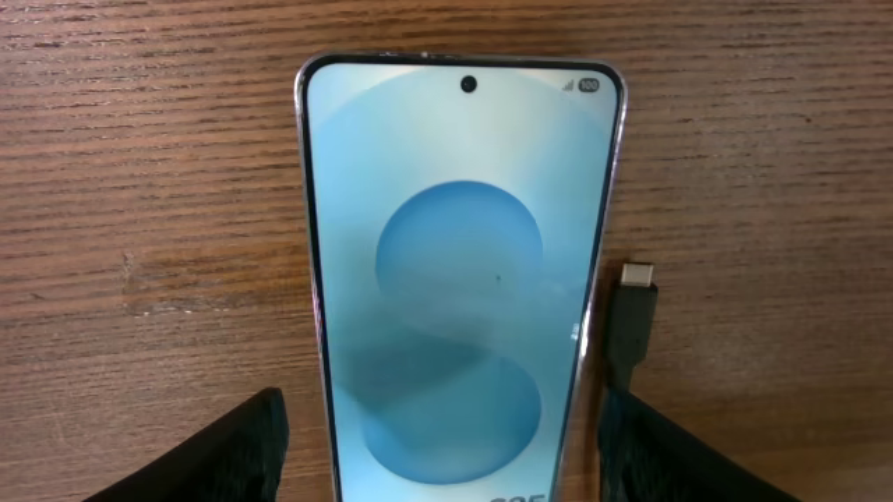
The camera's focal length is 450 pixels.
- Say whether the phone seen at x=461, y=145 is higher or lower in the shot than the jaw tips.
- Higher.
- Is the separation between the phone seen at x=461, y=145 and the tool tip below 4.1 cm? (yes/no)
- No.
